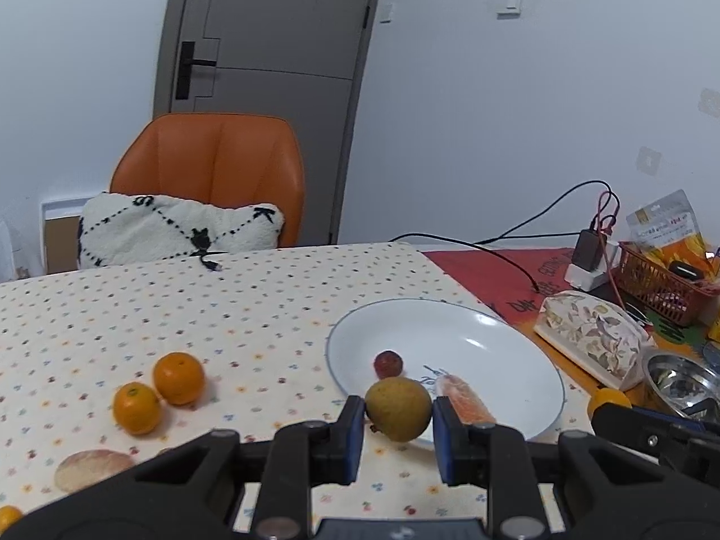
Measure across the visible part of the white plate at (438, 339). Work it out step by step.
Physical span: about 21.3 cm
Opposite edges: (331, 332), (564, 389)
Span in the image = sqrt((564 - 331)^2 + (389 - 332)^2) = 240 px
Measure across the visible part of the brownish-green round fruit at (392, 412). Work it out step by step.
Physical span: about 2.3 cm
Opposite edges: (377, 428), (421, 385)
Span in the image = sqrt((421 - 377)^2 + (428 - 385)^2) = 62 px
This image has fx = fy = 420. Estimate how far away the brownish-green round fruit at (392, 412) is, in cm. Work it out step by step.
Depth = focal length * physical span / span in the image = 420 * 2.3 / 62 = 15.6 cm
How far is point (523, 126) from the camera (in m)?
1.038
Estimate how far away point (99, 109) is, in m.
1.163
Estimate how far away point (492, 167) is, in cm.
116.3
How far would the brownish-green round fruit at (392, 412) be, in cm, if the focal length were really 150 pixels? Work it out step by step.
Depth = focal length * physical span / span in the image = 150 * 2.3 / 62 = 5.6 cm
